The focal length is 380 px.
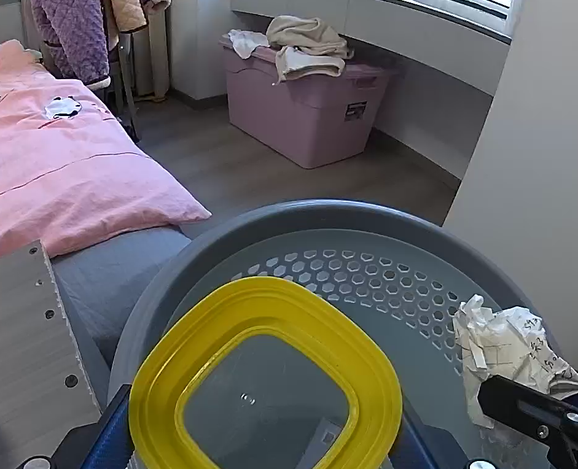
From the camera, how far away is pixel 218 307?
0.109 meters

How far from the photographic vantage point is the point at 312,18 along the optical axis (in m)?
1.304

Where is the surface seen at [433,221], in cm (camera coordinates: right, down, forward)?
(56.7, -6.5, 141.2)

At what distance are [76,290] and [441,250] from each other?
0.367m

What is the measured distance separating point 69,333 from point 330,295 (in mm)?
195

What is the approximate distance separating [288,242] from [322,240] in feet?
0.082

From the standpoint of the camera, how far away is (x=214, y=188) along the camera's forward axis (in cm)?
140.4

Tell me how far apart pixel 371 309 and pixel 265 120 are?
143.7 cm

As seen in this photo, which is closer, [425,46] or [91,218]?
[91,218]

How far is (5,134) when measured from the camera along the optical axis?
1.868 ft

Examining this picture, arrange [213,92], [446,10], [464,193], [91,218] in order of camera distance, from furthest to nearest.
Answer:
[213,92] → [446,10] → [464,193] → [91,218]

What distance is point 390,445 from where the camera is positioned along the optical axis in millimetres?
92

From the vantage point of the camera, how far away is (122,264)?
411 mm

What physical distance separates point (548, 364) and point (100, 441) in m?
0.176

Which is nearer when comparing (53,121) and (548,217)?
(53,121)

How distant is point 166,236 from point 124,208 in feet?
0.216

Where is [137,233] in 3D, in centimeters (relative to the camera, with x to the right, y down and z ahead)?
(-19.0, -0.6, 45.3)

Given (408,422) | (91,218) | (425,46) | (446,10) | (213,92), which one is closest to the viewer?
(408,422)

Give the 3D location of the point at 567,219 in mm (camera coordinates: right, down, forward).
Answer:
(667, -71, 728)

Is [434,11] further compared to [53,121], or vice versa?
[434,11]

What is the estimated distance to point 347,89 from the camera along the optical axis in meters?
1.375

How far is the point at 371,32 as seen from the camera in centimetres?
121.9

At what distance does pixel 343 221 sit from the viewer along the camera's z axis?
0.256 metres
